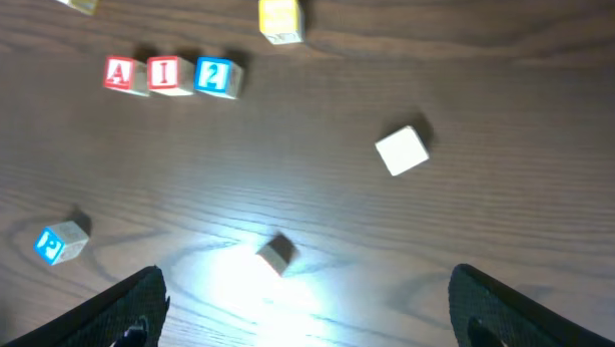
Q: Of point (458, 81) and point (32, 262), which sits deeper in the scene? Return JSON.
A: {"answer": "point (32, 262)"}
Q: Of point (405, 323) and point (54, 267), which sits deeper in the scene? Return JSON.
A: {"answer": "point (54, 267)"}
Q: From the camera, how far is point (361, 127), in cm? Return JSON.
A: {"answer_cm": 29.2}
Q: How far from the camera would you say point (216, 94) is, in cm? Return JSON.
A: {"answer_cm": 29.2}
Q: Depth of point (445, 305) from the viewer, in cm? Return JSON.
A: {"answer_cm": 28.6}
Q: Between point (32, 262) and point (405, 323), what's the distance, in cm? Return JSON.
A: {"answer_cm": 41.7}
